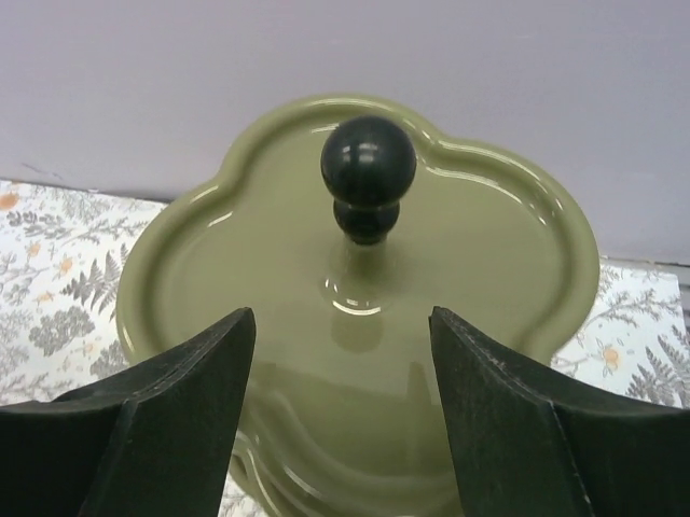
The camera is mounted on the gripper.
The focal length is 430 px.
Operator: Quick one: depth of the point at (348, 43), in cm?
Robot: ~29.6 centimetres
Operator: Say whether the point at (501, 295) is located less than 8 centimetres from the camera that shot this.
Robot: no
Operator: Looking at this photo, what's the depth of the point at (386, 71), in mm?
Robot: ~311 millimetres
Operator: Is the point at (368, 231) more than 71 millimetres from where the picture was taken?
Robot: yes
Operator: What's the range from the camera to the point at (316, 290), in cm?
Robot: ~18.1 centimetres
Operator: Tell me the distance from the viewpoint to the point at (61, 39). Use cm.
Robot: ~34.0 centimetres
